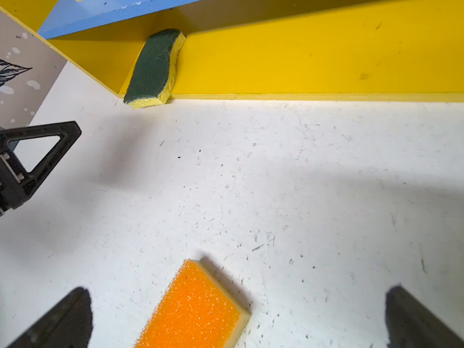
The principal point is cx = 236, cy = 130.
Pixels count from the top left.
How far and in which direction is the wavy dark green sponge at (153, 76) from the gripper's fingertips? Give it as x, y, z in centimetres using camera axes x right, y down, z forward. (-11.5, -12.0, 31.1)
